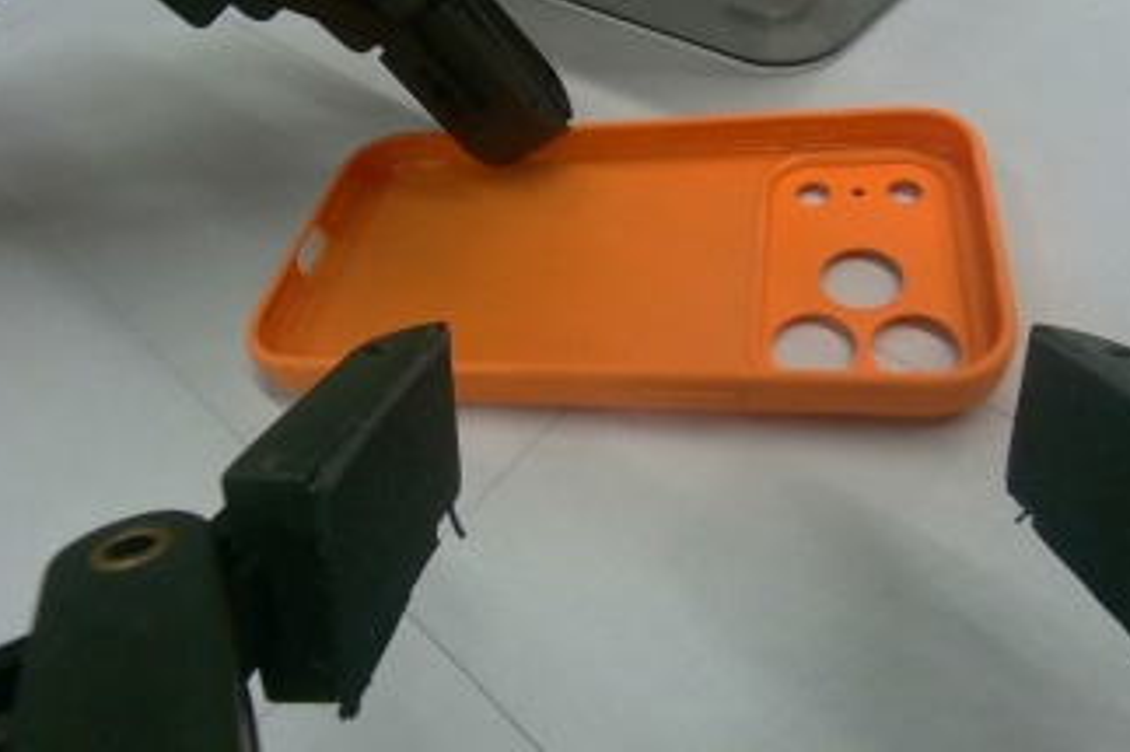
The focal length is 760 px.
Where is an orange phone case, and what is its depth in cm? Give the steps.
Pixel: (624, 264)
Edges: (285, 262), (1002, 262)
Size in pixels = 1002 − 285 = 717 px
Real size ≈ 15.5 cm
Depth = focal length × real size / size in pixels = 760 × 15.5 / 717 = 16.4 cm
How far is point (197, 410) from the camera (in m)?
0.16
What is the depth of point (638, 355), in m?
0.15
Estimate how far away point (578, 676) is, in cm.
12.0
